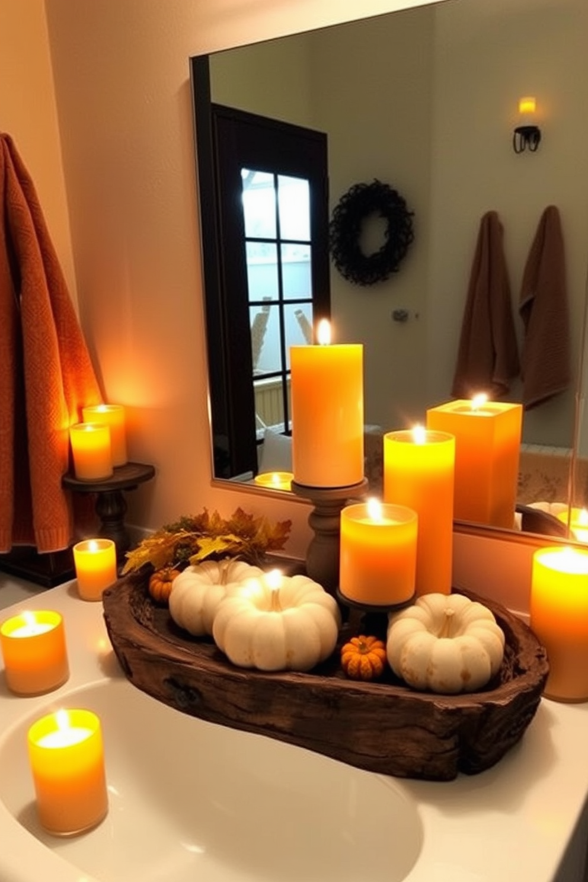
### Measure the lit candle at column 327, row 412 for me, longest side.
approx. 17.3 centimeters

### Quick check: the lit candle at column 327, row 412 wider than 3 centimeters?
yes

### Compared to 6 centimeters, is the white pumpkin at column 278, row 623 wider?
yes

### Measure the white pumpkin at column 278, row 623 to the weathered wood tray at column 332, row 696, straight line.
approx. 9.0 centimeters

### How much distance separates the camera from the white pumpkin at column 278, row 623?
approx. 93.9 centimeters

